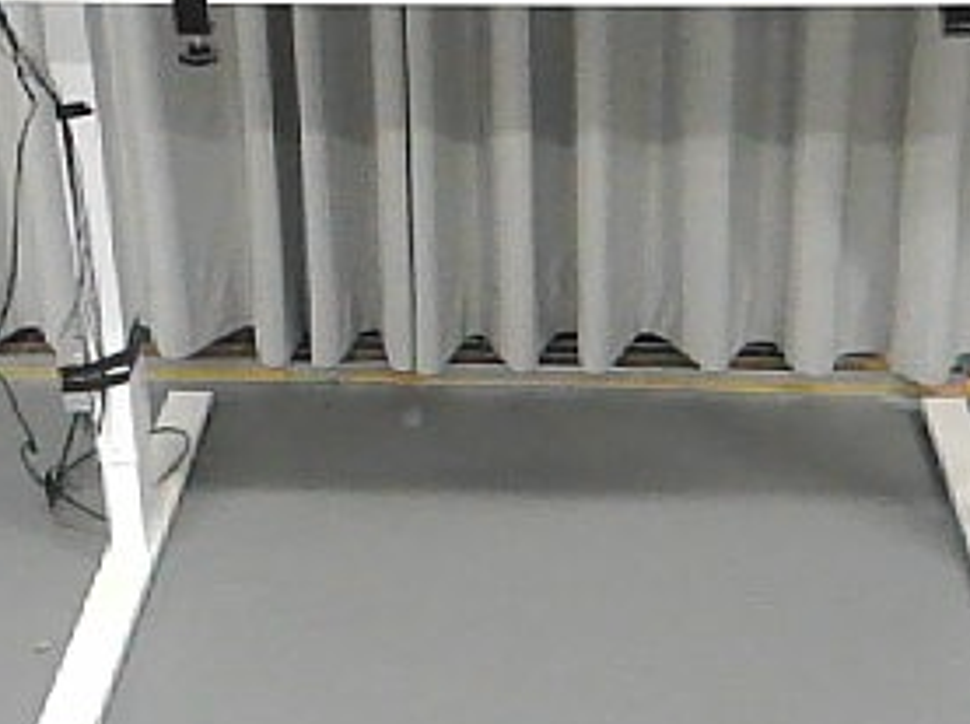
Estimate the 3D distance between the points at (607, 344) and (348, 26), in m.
0.574
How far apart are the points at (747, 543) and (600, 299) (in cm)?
43.7
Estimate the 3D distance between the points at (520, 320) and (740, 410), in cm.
35.8
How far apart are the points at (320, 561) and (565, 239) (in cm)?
58.5
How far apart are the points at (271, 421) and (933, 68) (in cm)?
103.6
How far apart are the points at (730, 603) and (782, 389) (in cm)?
46.8
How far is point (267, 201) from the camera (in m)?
2.363
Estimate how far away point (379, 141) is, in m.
2.351
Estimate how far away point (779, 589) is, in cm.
208.3
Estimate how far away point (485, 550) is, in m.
2.162
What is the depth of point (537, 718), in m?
1.893
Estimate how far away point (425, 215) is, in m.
2.344
